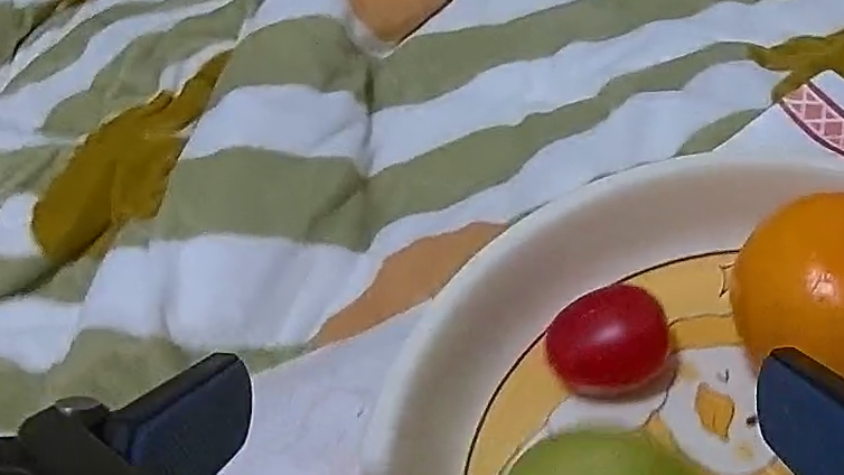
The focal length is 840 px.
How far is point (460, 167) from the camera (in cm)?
59.0
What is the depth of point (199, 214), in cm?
50.9
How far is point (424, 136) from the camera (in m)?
0.626
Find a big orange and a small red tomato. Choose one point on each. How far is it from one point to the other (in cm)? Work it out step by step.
Big orange: pixel (836, 278), depth ≈ 19.6 cm
Small red tomato: pixel (606, 343), depth ≈ 22.1 cm
Gap across the image ≈ 5.9 cm
Depth gap = 22.1 − 19.6 = 2.5 cm
Straight-line distance = √(gap across the image² + depth gap²) = √(5.9² + 2.5²) = 6.4 cm
